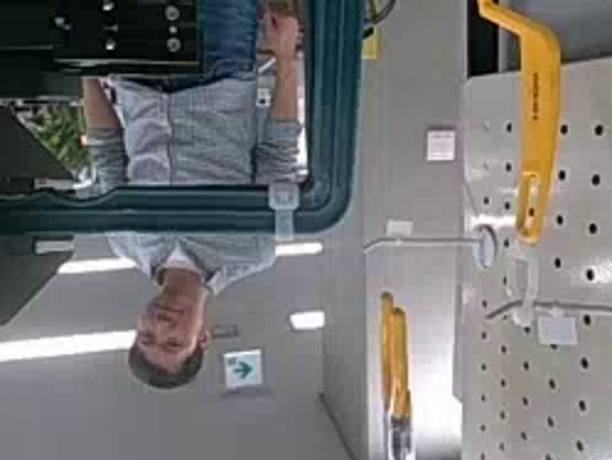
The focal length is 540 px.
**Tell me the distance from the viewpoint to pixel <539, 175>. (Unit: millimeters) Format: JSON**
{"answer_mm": 234}

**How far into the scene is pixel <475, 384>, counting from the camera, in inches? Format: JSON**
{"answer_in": 18.8}

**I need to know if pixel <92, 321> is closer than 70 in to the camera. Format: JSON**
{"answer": false}

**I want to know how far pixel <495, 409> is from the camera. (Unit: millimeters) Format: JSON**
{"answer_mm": 449}

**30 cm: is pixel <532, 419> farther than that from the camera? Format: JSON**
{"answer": true}

